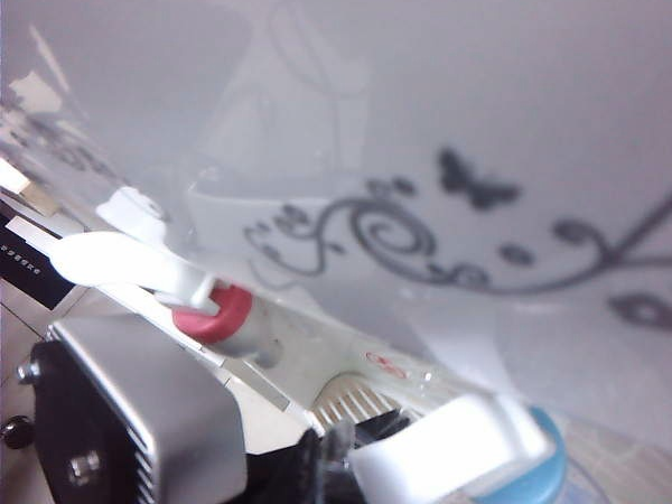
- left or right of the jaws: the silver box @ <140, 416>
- My answer: left.
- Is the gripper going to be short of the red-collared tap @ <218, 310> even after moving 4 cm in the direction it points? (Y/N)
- Y
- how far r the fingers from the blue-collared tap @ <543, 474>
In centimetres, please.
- Looks like 4.7 cm.
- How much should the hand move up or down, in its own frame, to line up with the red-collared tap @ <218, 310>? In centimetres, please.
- Move the gripper 2.5 cm down.
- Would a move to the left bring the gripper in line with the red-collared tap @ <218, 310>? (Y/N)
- Y
